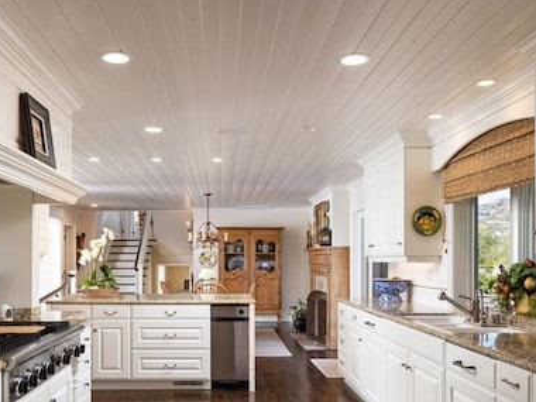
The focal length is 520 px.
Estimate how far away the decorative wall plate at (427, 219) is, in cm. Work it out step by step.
Edge pixels: (427, 205), (427, 237)
Actual size ≈ 28.1 cm
Size in pixels = 237 − 205 = 32 px
Distance from the camera = focal length × actual size / size in pixels = 520 × 28.1 / 32 = 456.6 cm
